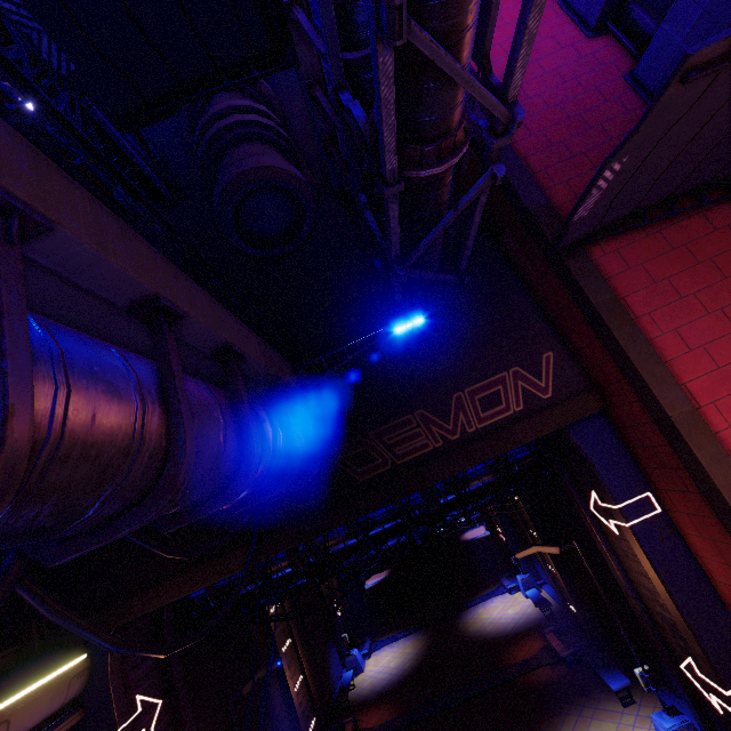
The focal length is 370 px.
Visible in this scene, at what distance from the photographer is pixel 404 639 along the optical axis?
23.6m

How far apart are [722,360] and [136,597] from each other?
45.0 feet

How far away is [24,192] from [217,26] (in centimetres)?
757

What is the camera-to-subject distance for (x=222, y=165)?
9.64 metres

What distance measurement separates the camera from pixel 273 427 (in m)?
5.91

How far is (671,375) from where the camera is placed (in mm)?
6926

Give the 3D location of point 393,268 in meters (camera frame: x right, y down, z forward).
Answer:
(0.64, -2.20, 8.34)

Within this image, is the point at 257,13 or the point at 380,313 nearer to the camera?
the point at 257,13

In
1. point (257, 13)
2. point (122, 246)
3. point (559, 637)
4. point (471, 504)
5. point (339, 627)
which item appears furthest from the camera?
point (339, 627)

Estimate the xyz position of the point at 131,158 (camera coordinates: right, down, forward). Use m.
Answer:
(-7.08, -6.29, 11.09)

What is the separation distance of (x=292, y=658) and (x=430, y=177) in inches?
830

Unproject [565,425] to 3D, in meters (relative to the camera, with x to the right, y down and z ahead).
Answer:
(4.76, 1.43, 8.69)

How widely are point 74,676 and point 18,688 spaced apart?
49.0 inches

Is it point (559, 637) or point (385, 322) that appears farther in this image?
point (559, 637)

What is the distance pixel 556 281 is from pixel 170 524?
897cm

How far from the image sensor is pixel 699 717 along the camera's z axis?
900 centimetres

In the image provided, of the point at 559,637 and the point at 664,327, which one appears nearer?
the point at 664,327

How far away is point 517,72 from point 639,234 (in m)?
4.96

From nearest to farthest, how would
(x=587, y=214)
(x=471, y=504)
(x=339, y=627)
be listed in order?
1. (x=587, y=214)
2. (x=471, y=504)
3. (x=339, y=627)

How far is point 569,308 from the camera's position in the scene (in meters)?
8.61

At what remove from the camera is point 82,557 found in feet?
30.7

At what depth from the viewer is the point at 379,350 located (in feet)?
33.0

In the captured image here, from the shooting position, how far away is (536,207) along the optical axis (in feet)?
26.7
